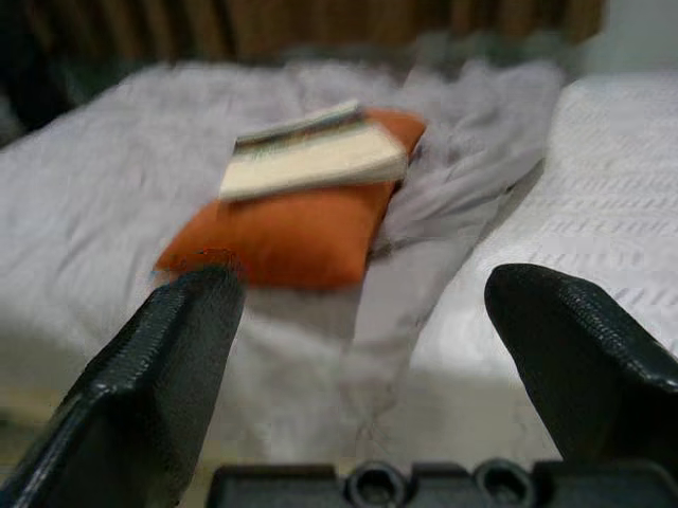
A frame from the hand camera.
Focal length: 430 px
From the camera's point of view, is the spot at x=469, y=341 more than 23 cm away? Answer in JSON.
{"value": true}
camera to the spot at x=83, y=280 distance pls
[centimetres] Round it. Answer in JSON.
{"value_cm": 58}
distance camera the spot at x=632, y=180
[centimetres] Round it. Answer in JSON.
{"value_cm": 66}
For this image, determine the depth of the spot at x=87, y=188. [centimetres] Round it. Answer in JSON.
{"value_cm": 78}
The spot at x=308, y=460 is how far from the camera? [centimetres] Round it. Answer in JSON.
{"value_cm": 44}
Where along the depth axis is the spot at x=469, y=413, counting from the camera? [centimetres] Round it. Answer in JSON.
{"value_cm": 46}
